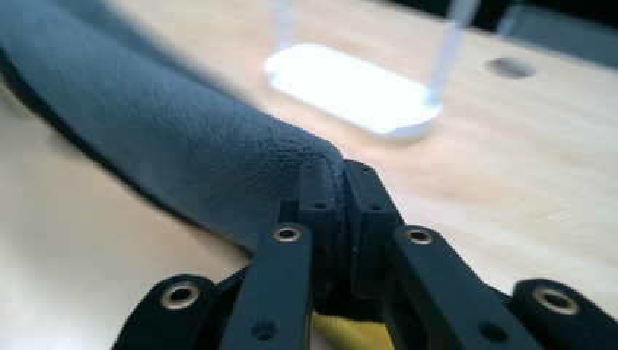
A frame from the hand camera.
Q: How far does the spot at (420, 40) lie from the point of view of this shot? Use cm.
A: 43.7
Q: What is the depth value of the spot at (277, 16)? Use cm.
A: 46.0
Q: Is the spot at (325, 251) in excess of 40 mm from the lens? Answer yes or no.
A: yes
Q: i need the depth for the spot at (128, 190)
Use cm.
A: 23.2
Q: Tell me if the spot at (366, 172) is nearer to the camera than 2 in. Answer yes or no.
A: no
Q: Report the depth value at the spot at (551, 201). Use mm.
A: 249
